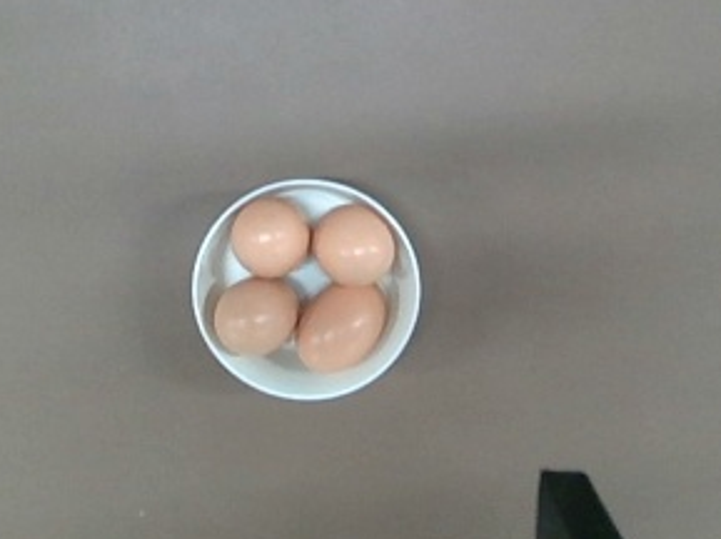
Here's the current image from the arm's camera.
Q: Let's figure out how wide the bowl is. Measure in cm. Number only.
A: 12.2
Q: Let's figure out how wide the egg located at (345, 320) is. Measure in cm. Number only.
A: 4.5
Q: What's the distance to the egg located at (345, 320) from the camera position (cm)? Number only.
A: 50.7
